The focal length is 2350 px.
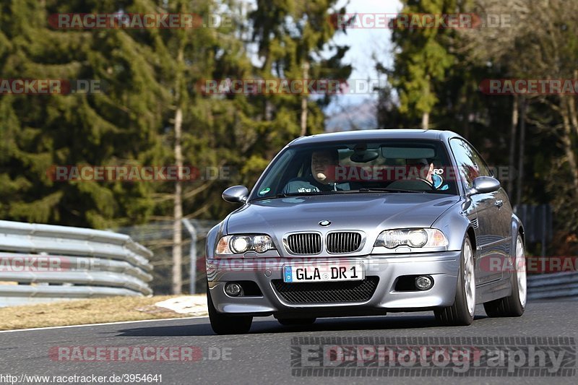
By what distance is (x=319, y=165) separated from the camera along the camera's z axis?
1967cm

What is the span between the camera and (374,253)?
54.3ft

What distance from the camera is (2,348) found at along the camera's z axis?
17.5 meters

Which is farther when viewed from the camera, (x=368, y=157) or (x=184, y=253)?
(x=184, y=253)

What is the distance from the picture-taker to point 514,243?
21500 mm

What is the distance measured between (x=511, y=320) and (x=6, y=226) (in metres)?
9.58

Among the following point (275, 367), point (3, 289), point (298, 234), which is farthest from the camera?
point (3, 289)

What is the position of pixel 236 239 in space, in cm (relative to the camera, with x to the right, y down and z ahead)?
(-39, 35, 1742)

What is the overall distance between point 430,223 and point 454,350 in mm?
2696

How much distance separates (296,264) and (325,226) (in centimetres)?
35

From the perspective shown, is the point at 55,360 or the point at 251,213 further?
the point at 251,213

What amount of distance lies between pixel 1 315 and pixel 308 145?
5825 mm

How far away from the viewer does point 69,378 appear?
13.4 meters

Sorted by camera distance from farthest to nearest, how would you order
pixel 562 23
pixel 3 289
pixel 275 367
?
1. pixel 562 23
2. pixel 3 289
3. pixel 275 367

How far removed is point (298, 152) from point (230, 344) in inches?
173

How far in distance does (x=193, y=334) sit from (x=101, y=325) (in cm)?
421

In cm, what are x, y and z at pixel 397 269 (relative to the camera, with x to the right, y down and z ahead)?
(76, 54, 1650)

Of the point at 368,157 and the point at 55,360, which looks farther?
the point at 368,157

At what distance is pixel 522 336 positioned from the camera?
621 inches

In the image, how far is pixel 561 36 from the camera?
76000 mm

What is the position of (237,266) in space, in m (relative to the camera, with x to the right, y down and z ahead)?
(-0.38, 0.55, 17.30)

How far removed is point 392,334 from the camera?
1627 centimetres

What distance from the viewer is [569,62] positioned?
75.8 m
